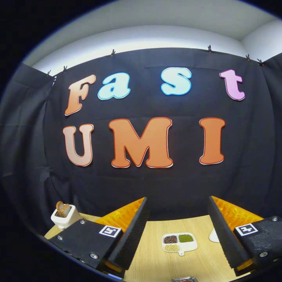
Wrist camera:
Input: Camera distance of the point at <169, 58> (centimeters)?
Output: The depth is 61.6 centimeters.
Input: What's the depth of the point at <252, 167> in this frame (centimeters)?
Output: Its depth is about 55.4 centimeters.
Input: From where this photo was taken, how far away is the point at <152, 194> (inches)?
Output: It's roughly 26.5 inches from the lens.
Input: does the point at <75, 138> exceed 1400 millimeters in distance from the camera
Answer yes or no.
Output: No.
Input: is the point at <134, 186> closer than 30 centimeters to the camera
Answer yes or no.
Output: No.
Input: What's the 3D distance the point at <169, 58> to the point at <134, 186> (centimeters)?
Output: approx 88.4 centimeters
